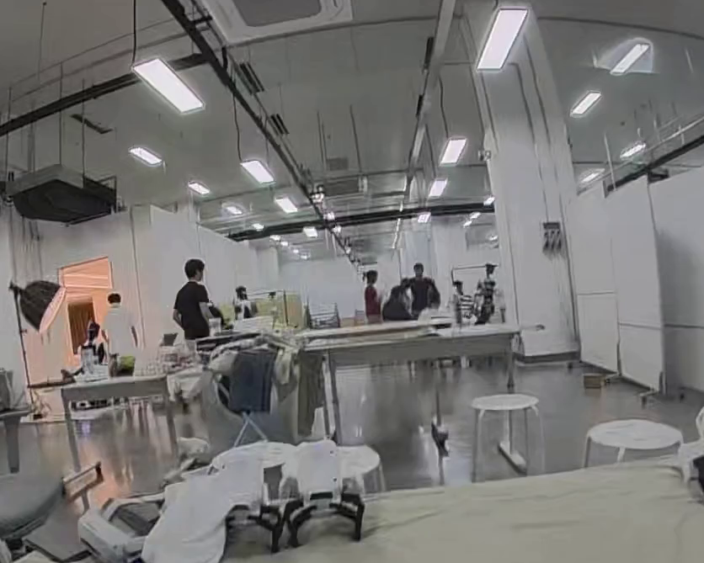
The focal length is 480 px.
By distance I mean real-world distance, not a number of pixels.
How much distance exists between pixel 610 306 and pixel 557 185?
86.92 inches

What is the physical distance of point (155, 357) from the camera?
2.514 meters

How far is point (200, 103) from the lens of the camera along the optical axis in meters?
4.924

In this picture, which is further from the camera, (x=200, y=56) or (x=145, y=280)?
(x=145, y=280)

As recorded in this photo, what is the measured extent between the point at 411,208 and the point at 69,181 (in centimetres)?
520.3

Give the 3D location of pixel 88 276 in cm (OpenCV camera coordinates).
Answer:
(-411.0, -22.8, 680.4)

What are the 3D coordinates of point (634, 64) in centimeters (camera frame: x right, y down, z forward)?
(459.3, -377.2, 661.6)

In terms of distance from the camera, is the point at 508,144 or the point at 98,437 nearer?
the point at 98,437

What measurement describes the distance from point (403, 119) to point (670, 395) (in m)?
6.045

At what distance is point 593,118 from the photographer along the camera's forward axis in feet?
23.904

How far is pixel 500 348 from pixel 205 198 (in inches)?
257.23

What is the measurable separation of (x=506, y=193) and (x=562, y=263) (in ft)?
3.838

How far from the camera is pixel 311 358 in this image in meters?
2.359

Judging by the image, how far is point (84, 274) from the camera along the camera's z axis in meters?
6.806

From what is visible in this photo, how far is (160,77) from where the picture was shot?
4.124 meters

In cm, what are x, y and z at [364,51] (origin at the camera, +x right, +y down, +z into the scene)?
(23.1, -347.3, 675.4)

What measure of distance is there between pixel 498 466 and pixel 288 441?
46.97 inches

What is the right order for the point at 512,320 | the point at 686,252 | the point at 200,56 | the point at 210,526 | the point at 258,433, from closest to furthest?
the point at 210,526 → the point at 258,433 → the point at 686,252 → the point at 200,56 → the point at 512,320

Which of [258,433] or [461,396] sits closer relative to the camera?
[258,433]

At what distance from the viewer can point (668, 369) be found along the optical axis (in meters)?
3.451

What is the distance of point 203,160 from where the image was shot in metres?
7.601

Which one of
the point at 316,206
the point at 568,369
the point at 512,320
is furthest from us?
the point at 316,206

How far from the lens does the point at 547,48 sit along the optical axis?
6.490 m
